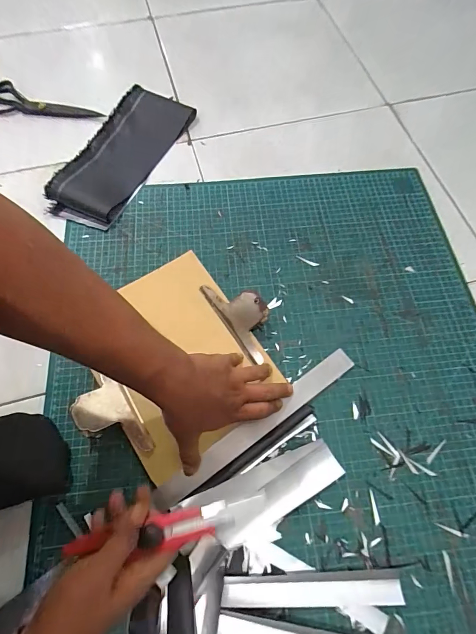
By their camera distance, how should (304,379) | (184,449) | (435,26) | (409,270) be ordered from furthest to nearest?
(435,26) → (409,270) → (304,379) → (184,449)

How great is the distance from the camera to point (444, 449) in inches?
16.42

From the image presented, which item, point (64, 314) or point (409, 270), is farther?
point (409, 270)

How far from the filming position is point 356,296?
1.627 feet

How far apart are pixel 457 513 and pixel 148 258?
0.522m

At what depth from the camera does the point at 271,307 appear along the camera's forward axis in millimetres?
491

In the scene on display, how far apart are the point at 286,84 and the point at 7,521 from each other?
118.0 cm

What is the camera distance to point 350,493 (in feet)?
1.302

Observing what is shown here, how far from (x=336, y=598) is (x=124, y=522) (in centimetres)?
23.8

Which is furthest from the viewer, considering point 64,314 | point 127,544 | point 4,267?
point 127,544

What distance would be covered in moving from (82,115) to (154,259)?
14.09 inches

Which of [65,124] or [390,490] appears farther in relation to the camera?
[65,124]

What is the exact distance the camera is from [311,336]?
473 millimetres

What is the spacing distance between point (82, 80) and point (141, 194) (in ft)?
3.043

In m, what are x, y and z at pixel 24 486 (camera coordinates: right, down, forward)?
(-0.239, 0.190, 0.380)

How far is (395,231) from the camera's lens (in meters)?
0.544

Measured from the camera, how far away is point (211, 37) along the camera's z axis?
0.865m

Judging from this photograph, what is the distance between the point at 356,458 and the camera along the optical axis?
16.27 inches

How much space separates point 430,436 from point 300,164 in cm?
54.4

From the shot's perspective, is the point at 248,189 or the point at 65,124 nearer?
the point at 248,189

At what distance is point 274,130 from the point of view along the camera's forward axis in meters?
0.642

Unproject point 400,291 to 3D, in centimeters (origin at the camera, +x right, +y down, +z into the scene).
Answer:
(24.1, -3.7, 50.2)

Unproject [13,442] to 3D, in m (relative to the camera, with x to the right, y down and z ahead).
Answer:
(-0.258, 0.145, 0.390)
